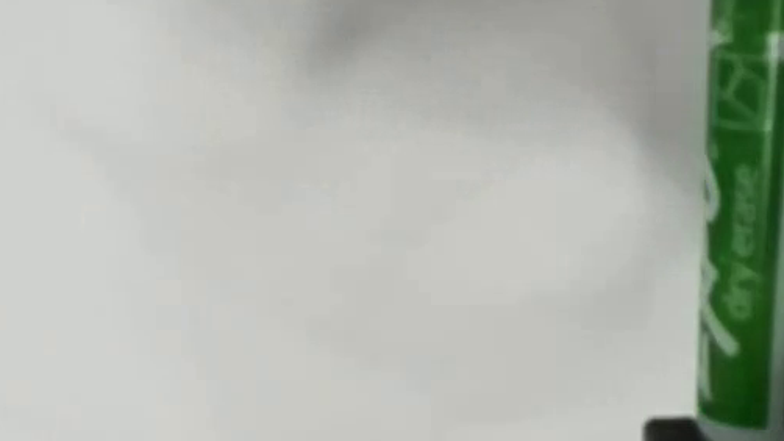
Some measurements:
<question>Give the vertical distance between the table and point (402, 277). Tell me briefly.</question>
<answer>Measured up from the table, point (402, 277) is at 0 millimetres.</answer>
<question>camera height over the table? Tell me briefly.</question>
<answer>The camera is 251 millimetres above the table.</answer>
